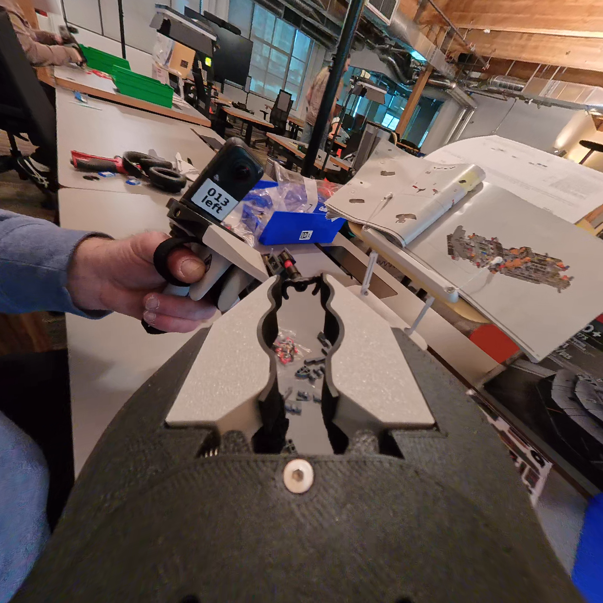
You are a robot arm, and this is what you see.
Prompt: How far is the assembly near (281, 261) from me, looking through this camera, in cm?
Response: 16.4 centimeters.

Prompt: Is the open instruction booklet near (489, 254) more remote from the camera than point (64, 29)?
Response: No.

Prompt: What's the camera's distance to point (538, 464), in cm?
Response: 41.2 centimeters.

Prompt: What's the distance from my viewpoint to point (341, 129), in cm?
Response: 485.2 centimeters.

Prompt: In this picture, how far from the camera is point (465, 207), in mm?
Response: 440 millimeters.

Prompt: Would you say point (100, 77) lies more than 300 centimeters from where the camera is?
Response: No.

